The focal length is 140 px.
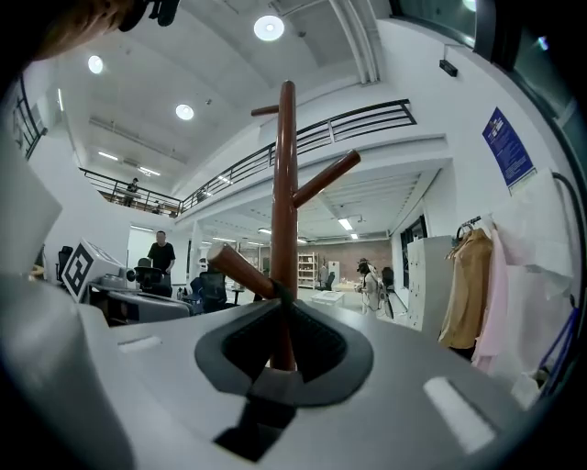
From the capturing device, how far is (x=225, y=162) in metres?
4.706

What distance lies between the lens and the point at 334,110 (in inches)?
83.47

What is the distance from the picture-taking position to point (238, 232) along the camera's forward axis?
5517 mm

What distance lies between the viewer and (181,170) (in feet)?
17.672

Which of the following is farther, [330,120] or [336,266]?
[336,266]

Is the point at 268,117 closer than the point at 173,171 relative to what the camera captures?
Yes

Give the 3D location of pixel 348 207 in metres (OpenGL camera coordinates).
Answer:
(1.393, 0.646, -3.274)

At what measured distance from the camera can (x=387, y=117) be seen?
4.995ft

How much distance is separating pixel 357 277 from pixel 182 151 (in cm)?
940.0

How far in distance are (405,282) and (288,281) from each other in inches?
253.90

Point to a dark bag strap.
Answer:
[284,294]

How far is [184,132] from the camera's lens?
359.0cm

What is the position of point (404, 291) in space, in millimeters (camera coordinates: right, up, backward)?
(4171, -2164, -4061)

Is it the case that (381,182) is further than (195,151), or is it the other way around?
(195,151)

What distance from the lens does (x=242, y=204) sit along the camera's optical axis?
258.4 cm

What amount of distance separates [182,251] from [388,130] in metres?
8.311

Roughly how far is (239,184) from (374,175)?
2.334 m

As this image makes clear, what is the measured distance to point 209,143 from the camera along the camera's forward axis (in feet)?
13.686
